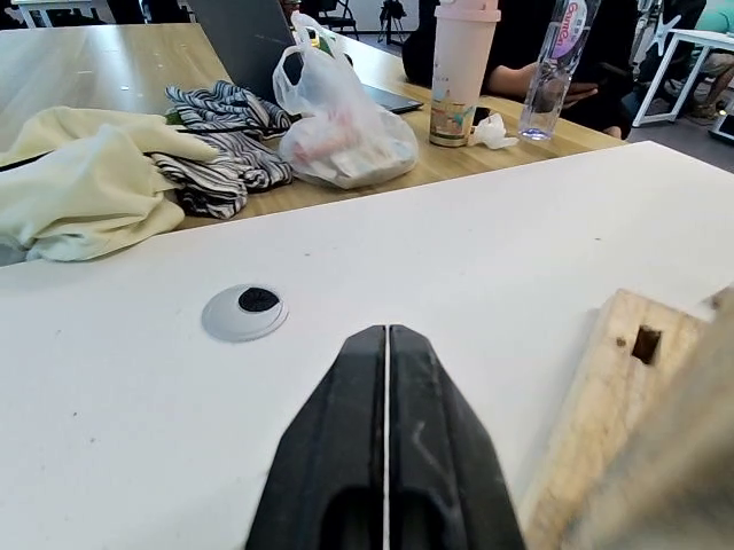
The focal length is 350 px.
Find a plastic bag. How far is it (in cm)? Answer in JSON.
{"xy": [348, 143], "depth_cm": 40.7}
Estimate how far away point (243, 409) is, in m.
0.198
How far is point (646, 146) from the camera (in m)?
0.545
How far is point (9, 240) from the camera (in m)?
0.274
